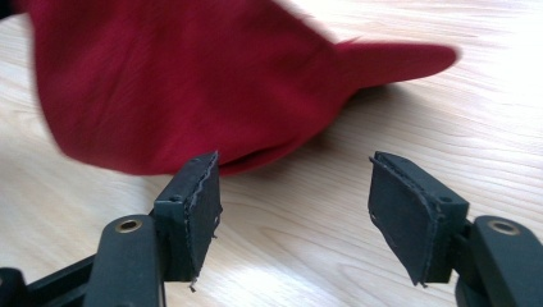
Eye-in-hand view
[request] How far from the camera would you say the point at <464, 182> is? (in mm)
[reply] 178 mm
[request] Report the depth value at the point at <360, 101>. (in mm)
[reply] 238 mm
[request] What's the depth of the point at <21, 110> in this frame? (in mm)
[reply] 283 mm
[request] I want to know how far the point at <377, 140> is from the camera. (in mm)
[reply] 209 mm
[request] Which is closer to where the photo was taken from, the point at <428, 41> or the point at <18, 177>?
[reply] the point at <18, 177>
[request] Please compute the straight-line distance between the point at <488, 227> and the point at <21, 110>. (in mm)
[reply] 381 mm
[request] Estimate how far from the lens the point at <488, 227> is. (in mm)
[reply] 63 mm
[request] Distance, the point at <18, 177> to the point at <464, 182>? (in mm)
[reply] 329 mm
